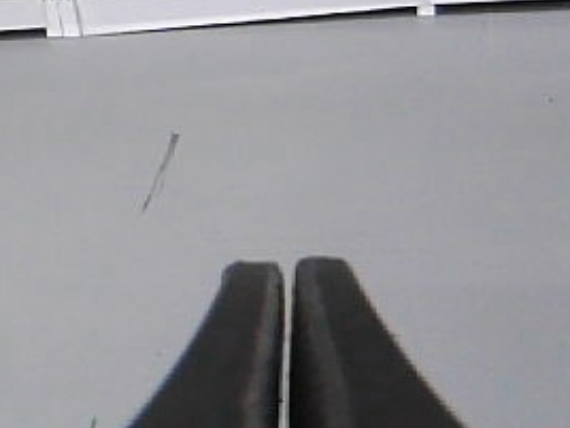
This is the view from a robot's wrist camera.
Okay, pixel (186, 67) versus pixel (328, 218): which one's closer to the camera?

pixel (328, 218)

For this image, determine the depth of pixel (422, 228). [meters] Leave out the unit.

1.77

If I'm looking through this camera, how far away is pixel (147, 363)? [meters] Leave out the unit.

1.56

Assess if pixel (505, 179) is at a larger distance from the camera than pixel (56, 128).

nope

